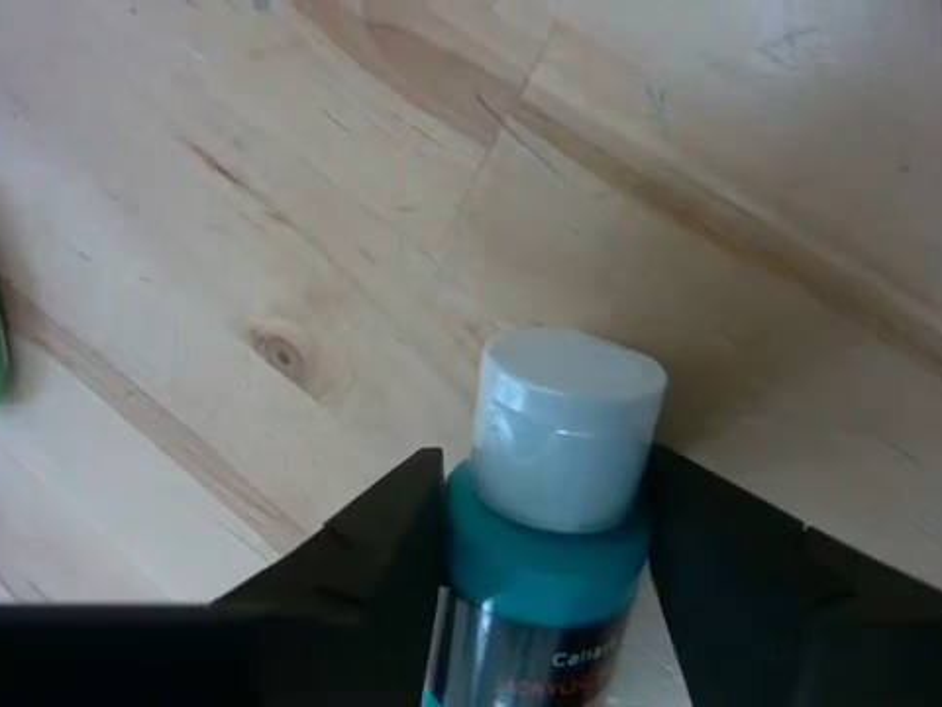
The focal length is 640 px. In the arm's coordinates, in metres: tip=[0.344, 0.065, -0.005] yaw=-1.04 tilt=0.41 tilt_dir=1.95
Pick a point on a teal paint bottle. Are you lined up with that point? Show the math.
Teal paint bottle: pixel (548, 531)
Going straight down, the gripper lands at: (549, 470)
Error right in the picture ≈ 0.006 m
Error up in the picture ≈ 0.001 m
Picture right, in the arm's axes = (cos(yaw), sin(yaw)) = (cos(-1.04), sin(-1.04)) = (0.506, -0.862)
Picture up, in the arm's axes = (-sin(yaw), cos(yaw)) = (0.862, 0.506)
Move = error right * picture right + error up * picture up = 0.006 * (0.506, -0.862) + 0.001 * (0.862, 0.506) = (0.004, -0.005) m
Target = tip + move = (0.344, 0.065) + (0.004, -0.005) = (0.348, 0.060) m
Length of the move = sqrt(0.004^2 + (-0.005)^2) = 0.006 m
Lined up (within 0.02 m)? 0.006 < 0.02, so yes
